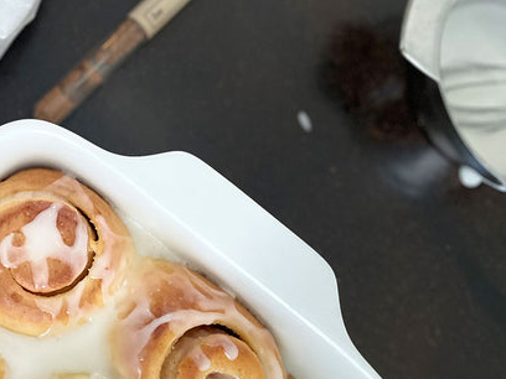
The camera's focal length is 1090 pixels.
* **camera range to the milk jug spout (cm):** 52.8
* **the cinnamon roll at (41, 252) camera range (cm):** 44.5
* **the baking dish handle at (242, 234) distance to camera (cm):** 45.8
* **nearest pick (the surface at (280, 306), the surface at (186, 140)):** surface at (280, 306)
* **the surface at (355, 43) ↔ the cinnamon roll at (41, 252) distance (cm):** 22.3
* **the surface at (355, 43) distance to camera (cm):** 57.7
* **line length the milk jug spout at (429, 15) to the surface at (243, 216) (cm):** 15.1
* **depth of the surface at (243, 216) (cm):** 45.7
